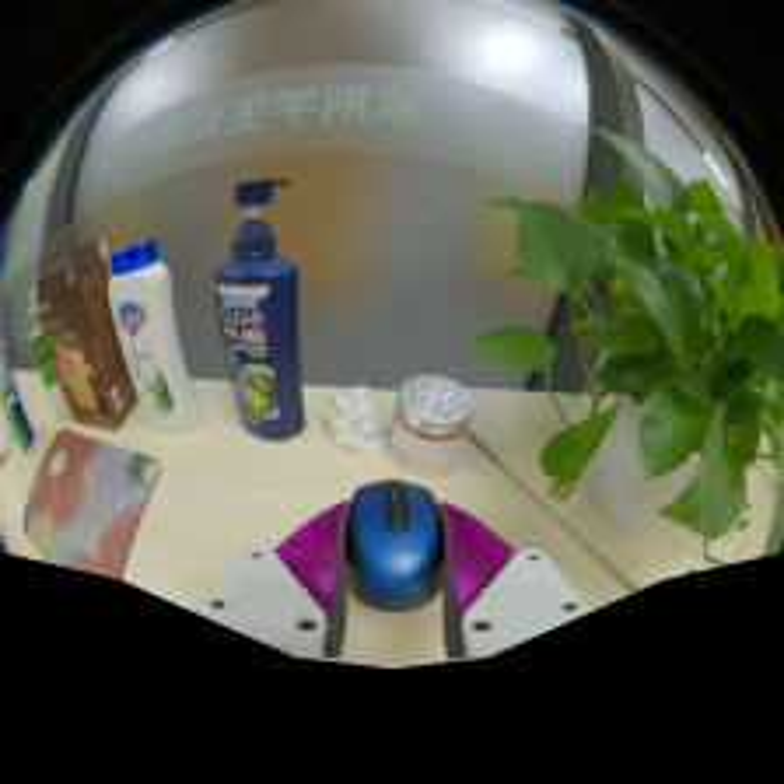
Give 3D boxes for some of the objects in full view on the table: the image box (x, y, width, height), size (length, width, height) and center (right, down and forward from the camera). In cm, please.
- glass jar: [392, 374, 80, 102], [6.2, 6.1, 7.1], [3.2, 3.5, 28.0] cm
- crumpled white paper: [322, 385, 60, 70], [5.5, 5.1, 3.6], [-3.8, 3.1, 30.2] cm

